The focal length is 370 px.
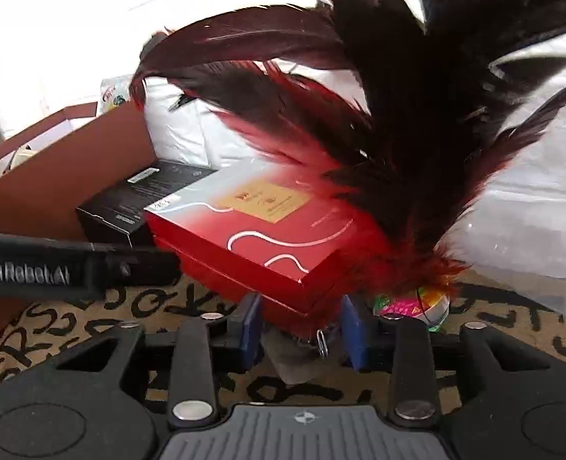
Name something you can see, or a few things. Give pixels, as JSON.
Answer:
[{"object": "glossy black-and-red feather toy", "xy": [396, 145]}]

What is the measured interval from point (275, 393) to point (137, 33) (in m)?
0.30

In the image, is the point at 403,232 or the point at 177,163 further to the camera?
the point at 177,163

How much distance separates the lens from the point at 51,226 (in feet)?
0.91

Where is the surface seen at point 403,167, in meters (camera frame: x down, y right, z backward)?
(-0.022, 0.042, -0.127)

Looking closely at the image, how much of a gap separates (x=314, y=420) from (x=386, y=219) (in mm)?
103

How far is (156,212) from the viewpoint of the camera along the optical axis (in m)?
0.22

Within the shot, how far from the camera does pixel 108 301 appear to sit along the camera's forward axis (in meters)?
0.25

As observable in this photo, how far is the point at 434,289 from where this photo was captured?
163 mm

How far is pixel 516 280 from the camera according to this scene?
19.2 cm

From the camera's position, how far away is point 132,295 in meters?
0.26

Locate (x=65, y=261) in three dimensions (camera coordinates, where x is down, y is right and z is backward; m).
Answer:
(0.011, -0.071, -0.110)

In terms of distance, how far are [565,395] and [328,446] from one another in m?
0.04

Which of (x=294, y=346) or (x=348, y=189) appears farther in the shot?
(x=294, y=346)

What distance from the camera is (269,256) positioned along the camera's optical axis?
171 millimetres

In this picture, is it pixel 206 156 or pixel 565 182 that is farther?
pixel 206 156

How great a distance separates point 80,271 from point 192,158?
237 mm

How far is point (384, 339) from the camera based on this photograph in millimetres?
93
